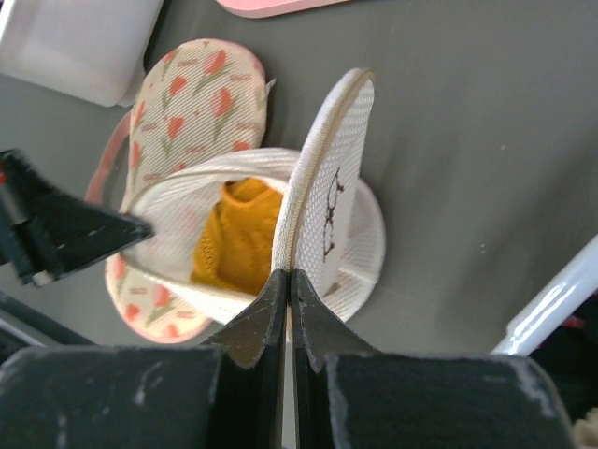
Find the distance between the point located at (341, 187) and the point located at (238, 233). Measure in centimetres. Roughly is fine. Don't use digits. seventeen centimetres
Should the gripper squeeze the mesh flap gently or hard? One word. Gently
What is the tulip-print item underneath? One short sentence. It is partly under the white mesh bag.
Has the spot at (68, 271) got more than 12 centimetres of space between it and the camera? yes
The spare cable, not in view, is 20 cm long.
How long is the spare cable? 20 cm
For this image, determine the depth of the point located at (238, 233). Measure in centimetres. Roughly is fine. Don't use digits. thirty-two centimetres
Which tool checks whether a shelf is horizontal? A spirit level
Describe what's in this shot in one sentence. A dark gripper is at the raised flap of an open white mesh bag with orange fabric inside, on a grey surface with a tulip-print item and a few other things around it.
